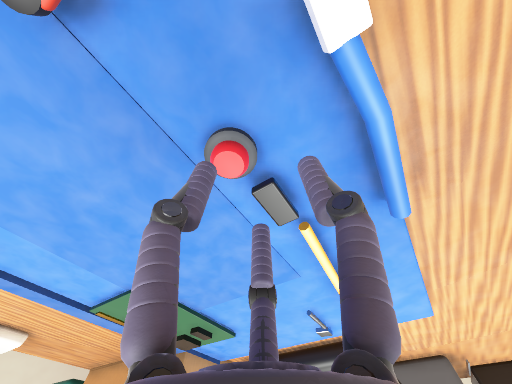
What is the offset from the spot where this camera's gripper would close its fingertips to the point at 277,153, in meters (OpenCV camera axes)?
(0.020, -0.044, 0.075)

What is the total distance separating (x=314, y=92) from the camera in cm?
17.2

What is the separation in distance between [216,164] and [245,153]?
28 millimetres

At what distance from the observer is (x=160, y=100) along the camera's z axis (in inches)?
6.93

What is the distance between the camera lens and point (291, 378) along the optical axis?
1.21 inches

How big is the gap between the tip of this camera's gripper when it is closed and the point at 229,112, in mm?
96

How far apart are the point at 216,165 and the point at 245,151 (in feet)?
0.10

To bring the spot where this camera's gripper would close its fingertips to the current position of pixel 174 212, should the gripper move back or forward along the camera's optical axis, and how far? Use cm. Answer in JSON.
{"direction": "back", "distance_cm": 4.9}

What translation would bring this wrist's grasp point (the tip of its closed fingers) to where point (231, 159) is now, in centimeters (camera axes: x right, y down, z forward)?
(-2.3, -3.4, 5.1)

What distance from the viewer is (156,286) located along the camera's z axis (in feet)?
0.20

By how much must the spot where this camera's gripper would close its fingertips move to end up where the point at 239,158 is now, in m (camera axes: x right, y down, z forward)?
(-0.016, -0.035, 0.050)

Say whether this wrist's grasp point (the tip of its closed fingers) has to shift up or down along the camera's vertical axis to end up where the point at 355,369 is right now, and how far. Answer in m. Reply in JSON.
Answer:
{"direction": "down", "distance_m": 0.033}

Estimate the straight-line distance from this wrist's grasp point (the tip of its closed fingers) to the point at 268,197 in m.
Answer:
0.08

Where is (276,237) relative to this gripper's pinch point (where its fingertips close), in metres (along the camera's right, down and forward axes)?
(0.027, 0.058, 0.150)

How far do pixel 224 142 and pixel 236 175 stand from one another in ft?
0.10

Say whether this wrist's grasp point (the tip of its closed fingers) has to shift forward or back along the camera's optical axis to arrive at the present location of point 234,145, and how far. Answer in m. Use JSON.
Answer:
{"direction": "forward", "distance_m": 0.049}

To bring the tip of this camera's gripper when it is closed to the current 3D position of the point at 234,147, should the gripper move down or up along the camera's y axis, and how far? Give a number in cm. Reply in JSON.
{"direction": "up", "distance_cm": 4.4}

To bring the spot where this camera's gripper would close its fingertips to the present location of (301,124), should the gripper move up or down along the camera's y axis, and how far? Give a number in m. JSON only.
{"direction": "up", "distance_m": 0.068}

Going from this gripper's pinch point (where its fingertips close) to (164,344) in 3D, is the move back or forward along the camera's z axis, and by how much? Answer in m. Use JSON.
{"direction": "back", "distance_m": 0.077}

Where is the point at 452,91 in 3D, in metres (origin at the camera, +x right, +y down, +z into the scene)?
(0.175, -0.089, 0.180)
